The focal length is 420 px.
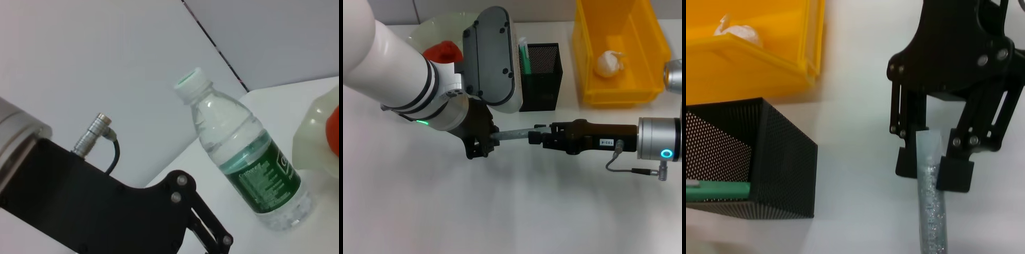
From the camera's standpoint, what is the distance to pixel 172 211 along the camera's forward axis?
23.3 cm

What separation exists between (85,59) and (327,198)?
0.534m

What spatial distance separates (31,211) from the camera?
0.753ft

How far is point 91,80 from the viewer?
2.619ft

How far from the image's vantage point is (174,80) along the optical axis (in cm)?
85.0

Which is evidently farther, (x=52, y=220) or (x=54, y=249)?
(x=54, y=249)

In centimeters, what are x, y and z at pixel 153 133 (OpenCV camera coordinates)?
(-3.2, 1.3, 84.2)

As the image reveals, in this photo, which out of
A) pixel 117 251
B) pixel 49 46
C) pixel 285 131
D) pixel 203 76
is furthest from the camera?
pixel 49 46

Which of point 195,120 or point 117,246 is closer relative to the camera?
point 117,246

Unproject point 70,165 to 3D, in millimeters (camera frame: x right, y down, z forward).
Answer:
(-55, 22, 234)

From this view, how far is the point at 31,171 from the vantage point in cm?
23.3

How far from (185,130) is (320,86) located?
0.300 m

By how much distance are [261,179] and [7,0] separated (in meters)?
0.579

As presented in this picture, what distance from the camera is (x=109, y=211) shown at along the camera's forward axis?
23.0 centimetres

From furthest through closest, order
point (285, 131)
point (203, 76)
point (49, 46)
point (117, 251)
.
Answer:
point (49, 46), point (285, 131), point (203, 76), point (117, 251)

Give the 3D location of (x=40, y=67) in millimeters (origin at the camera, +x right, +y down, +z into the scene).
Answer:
(-229, -106, 769)

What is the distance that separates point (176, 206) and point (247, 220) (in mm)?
258

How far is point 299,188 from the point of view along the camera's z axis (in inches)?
15.67

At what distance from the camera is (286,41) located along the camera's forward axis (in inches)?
26.80

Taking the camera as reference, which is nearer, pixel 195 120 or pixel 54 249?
pixel 195 120

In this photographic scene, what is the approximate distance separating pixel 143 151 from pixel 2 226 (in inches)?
11.17

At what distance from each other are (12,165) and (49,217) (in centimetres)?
3.4

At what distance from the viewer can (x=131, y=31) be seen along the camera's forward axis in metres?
0.818
